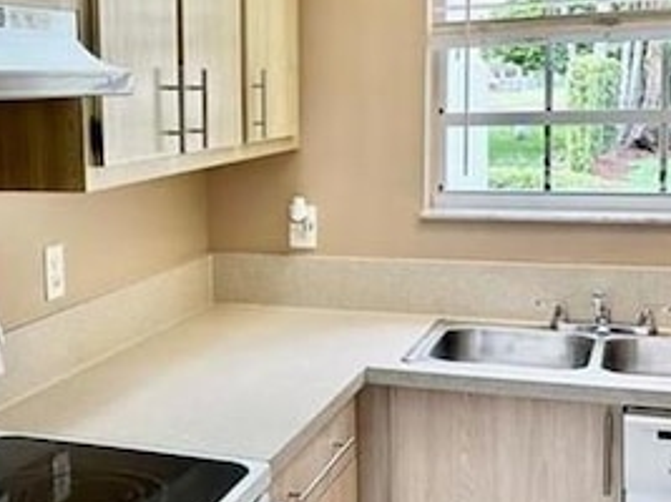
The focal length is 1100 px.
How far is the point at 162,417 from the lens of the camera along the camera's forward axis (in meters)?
2.21

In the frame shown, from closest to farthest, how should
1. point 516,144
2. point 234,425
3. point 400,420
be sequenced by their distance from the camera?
point 234,425, point 400,420, point 516,144

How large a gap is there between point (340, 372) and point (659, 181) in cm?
110

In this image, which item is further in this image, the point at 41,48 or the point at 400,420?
the point at 400,420

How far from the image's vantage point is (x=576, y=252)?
3136 millimetres

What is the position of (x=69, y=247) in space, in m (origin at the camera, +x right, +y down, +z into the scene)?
(-0.61, -0.01, 2.49)

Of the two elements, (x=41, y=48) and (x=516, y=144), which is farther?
(x=516, y=144)

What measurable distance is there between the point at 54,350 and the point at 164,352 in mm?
357

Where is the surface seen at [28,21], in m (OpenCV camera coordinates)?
(-0.50, -0.38, 1.75)

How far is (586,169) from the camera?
10.4 feet

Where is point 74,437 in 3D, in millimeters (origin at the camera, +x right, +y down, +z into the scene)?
(-495, 357, 2070)

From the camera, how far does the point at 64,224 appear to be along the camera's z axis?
247 cm

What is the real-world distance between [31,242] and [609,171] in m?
1.62

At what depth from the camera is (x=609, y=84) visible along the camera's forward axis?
122 inches

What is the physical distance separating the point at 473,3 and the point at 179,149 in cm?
118

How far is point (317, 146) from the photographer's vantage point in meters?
3.25

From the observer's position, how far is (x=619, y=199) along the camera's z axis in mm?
3129

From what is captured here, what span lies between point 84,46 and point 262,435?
806mm

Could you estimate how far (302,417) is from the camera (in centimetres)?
224

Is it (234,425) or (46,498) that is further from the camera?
(234,425)

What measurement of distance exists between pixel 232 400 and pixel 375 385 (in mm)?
454

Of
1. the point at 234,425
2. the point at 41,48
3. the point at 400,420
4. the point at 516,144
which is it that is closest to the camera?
the point at 41,48

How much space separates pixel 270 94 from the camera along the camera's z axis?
9.67 feet
